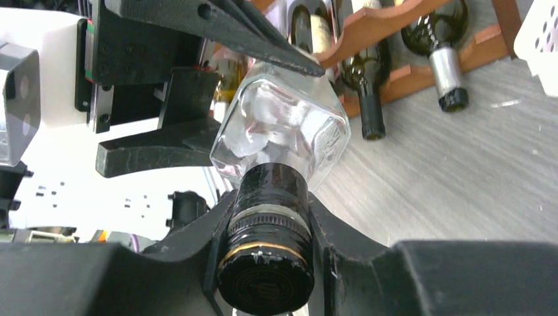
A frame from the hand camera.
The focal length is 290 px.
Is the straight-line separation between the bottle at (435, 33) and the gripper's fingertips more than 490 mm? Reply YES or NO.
NO.
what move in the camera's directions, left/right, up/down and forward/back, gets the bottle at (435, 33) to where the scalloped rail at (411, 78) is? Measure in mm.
13 mm to the left, 44 mm down and 31 mm forward.
